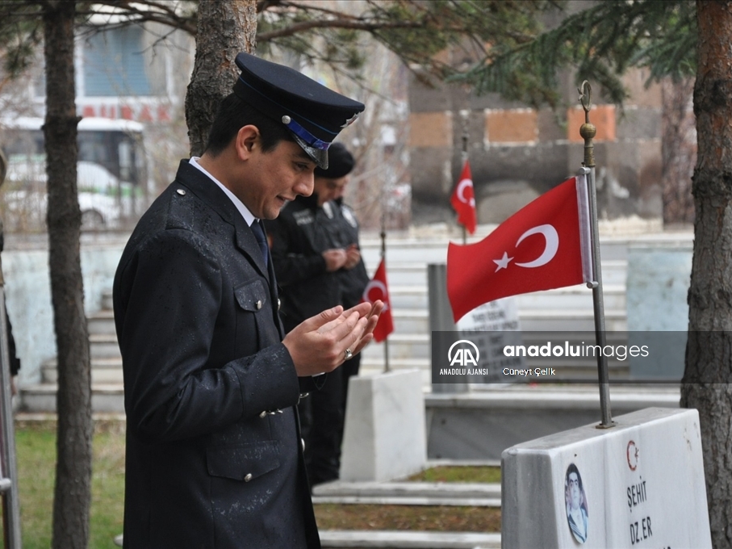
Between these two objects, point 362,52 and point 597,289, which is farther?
point 362,52

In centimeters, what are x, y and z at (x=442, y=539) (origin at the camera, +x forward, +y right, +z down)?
(572, 40, 137)

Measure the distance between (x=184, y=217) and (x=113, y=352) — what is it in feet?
31.3

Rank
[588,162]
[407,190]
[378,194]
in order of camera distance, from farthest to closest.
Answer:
[407,190], [378,194], [588,162]

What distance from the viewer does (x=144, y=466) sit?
2.71 metres

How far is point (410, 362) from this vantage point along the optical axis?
10.9 m

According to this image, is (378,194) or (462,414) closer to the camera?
(462,414)

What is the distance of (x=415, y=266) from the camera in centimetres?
1255

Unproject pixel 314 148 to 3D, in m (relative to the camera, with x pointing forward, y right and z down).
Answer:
(2.77, -0.13, -0.32)

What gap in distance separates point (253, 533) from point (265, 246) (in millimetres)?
757

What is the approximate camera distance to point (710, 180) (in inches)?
175

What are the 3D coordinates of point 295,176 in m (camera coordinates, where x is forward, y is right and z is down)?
(2.76, -0.18, -0.24)

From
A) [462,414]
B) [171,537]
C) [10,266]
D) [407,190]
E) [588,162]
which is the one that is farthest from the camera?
[407,190]

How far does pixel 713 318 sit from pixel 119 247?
1026cm

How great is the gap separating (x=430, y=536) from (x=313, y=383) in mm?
2927

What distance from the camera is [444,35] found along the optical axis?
649cm

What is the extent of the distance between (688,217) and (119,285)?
56.4 feet

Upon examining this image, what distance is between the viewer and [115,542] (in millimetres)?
5993

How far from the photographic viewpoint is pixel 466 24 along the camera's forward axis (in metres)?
6.15

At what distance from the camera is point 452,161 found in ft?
45.6

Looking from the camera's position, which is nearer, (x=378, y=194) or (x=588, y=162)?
(x=588, y=162)

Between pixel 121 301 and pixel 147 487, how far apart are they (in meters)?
0.46

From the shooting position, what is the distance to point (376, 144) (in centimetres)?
2075
